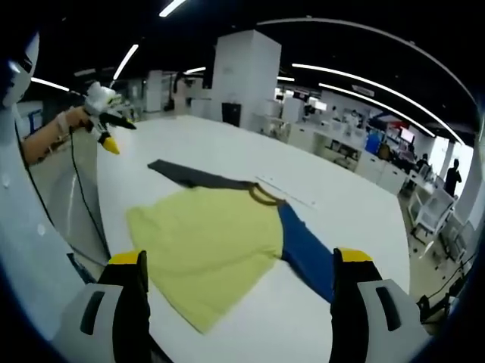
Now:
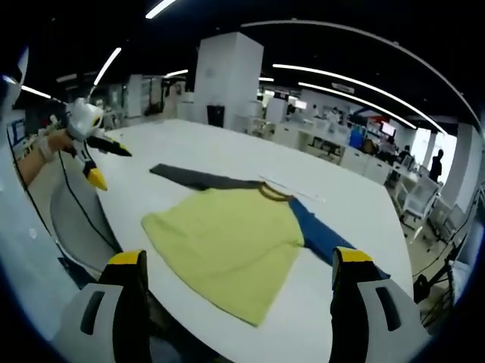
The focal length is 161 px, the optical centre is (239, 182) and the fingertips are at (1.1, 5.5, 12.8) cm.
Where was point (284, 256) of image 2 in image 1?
[256, 267]
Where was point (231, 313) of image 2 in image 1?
[182, 314]
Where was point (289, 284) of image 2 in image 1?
[251, 296]
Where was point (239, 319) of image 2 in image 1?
[187, 321]
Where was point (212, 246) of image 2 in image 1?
[183, 245]
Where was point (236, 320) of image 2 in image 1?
[185, 321]
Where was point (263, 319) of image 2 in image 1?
[211, 327]
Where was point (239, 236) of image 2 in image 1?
[213, 238]
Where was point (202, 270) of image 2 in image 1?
[168, 266]
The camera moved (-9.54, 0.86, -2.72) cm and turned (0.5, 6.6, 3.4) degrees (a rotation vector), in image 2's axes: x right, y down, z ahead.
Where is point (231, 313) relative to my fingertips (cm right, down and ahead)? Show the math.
Match in image 1: (182, 314)
Lens distortion: too large to triangulate
Estimated depth ≈ 21.1 cm
Right of the camera ≈ -1.3 cm
Down from the camera ≈ 23.0 cm
From the fingertips = (right, down, depth) - fingertips = (-1.3, 23.0, 21.1) - (1.1, 5.5, 12.8) = (-2.4, 17.5, 8.3) cm
Between the fingers? no
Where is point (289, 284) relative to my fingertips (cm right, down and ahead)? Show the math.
Match in image 1: (251, 296)
Lens distortion: too large to triangulate
Estimated depth ≈ 27.2 cm
Right of the camera ≈ 10.4 cm
Down from the camera ≈ 21.3 cm
From the fingertips = (right, down, depth) - fingertips = (10.4, 21.3, 27.2) - (1.1, 5.5, 12.8) = (9.3, 15.8, 14.4) cm
Between the fingers? no
